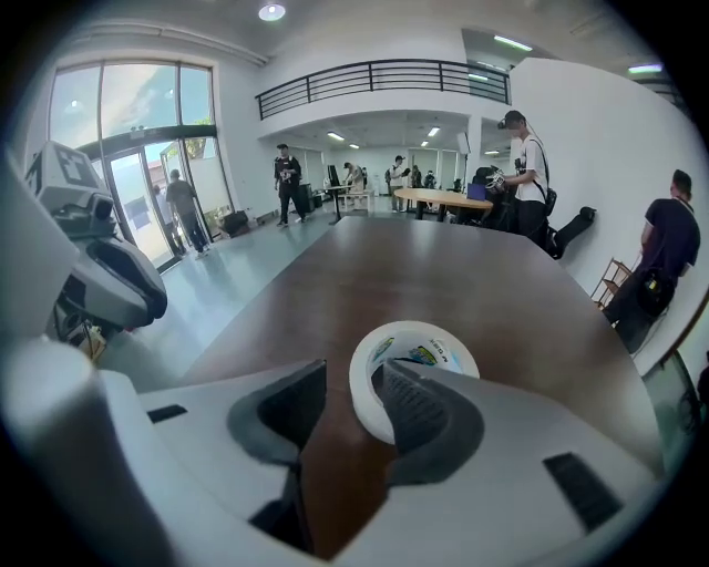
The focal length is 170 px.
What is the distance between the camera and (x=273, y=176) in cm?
460.6

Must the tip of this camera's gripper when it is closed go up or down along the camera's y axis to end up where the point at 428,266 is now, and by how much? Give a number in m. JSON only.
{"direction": "up", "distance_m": 0.086}

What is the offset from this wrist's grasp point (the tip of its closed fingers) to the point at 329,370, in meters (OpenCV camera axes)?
(-0.021, 0.051, 0.074)

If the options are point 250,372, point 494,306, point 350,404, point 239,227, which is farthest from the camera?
point 239,227

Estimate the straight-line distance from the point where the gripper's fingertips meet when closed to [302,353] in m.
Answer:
0.115

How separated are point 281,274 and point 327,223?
3.781m

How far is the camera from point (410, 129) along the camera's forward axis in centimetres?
379.2

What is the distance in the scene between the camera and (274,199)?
4.912 meters

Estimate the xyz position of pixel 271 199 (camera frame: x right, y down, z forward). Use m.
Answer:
(-2.636, -2.641, 4.819)

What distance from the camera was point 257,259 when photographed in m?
2.507

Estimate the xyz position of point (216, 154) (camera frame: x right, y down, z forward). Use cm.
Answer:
(-342.5, -318.1, 287.6)

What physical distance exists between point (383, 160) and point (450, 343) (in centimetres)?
667.9

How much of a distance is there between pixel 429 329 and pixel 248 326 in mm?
255

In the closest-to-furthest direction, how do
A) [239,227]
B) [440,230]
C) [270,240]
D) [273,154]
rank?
[440,230]
[270,240]
[239,227]
[273,154]

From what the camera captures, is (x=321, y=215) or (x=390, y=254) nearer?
(x=390, y=254)

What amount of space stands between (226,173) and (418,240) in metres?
5.168

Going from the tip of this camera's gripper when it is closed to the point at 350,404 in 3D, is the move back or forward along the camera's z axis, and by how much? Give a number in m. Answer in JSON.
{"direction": "forward", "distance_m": 0.042}

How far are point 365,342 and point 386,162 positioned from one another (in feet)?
21.895

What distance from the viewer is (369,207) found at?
174.82 inches

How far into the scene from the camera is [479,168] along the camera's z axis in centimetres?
200.6

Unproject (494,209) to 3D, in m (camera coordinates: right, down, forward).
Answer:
(1.943, -0.982, 1.796)

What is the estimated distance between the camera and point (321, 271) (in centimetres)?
35.3

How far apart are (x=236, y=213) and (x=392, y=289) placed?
469.4 cm

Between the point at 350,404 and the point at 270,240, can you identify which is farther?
the point at 270,240

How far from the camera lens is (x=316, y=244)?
18.76 inches

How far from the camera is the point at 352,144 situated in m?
4.955

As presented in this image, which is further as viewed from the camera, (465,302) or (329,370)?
(465,302)
